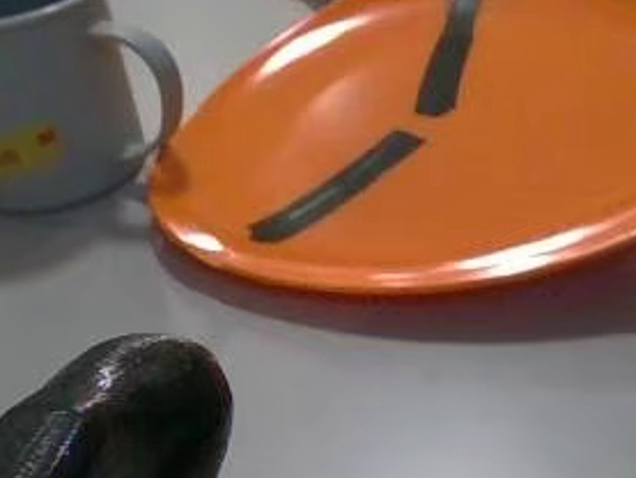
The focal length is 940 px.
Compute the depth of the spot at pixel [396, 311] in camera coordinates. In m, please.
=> 0.287
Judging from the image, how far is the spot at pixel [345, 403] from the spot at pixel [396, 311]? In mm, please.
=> 40
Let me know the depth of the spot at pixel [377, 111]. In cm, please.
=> 39.0
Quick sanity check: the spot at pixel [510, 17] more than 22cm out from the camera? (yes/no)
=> Yes
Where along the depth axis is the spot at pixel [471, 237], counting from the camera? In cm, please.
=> 30.9
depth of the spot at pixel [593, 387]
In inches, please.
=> 9.8
